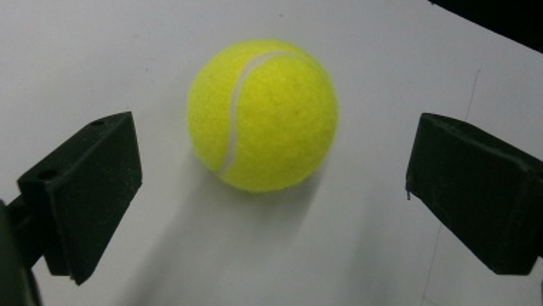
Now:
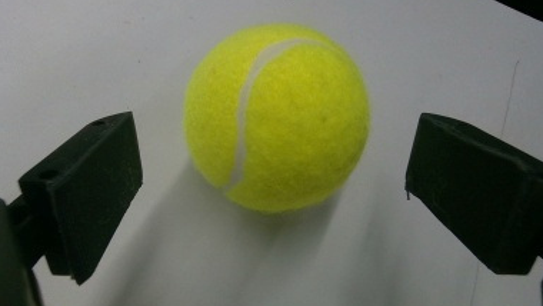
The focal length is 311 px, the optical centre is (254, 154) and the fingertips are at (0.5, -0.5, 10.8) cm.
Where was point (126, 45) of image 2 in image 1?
[135, 55]
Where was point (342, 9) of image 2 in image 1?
[324, 24]
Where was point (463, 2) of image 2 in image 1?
[431, 18]
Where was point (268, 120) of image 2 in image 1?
[253, 114]
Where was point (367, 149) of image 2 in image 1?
[337, 139]
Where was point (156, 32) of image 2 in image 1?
[161, 44]
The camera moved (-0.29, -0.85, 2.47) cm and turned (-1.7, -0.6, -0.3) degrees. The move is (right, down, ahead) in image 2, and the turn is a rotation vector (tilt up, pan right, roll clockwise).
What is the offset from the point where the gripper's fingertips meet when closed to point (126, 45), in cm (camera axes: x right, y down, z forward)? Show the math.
Same point in image 1: (135, 55)
Lens distortion: small
Without the rotation = (135, 55) rotated by (1.7, 0.6, 0.3) degrees = (138, 45)
Parallax in x = 138 - 126 = 12 px
Pixels from centre = 138 - 254 = -116 px
Depth = (focal length * move right - pixels from centre * move ahead) / parallax = (311 * (-0.29) - (-116) * 2.47) / 12 = (-90.19 - (-286.52)) / 12 = 196.33 / 12 = 16.4 cm
Right of the camera = (x - centre x) * depth / focal length = (126 - 254) * 16.4 / 311 = -6.7 cm
Down from the camera = (y - centre y) * depth / focal length = (45 - 154) * 16.4 / 311 = -5.7 cm
Offset = (right, down, depth) - fingertips = (-6.7, -5.7, 16.4) - (0.5, -0.5, 10.8) = (-7.2, -5.2, 5.6) cm
Between the fingers? no
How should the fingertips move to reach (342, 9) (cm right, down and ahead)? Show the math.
Same point in image 1: (324, 24)
Lens distortion: small
Without the rotation = (324, 24) rotated by (1.7, 0.6, 0.3) degrees = (329, 13)
Parallax in x = 329 - 342 = -13 px
Pixels from centre = 329 - 254 = 75 px
Depth = (focal length * move right - pixels from centre * move ahead) / parallax = (311 * (-0.29) - 75 * 2.47) / (-13) = (-90.19 - 185.25) / (-13) = -275.44 / (-13) = 21.2 cm
Right of the camera ~ 6.1 cm
Down from the camera ~ -10.0 cm
Offset = (right, down, depth) - fingertips = (6.1, -10.0, 21.2) - (0.5, -0.5, 10.8) = (5.6, -9.5, 10.4) cm
Between the fingers? no
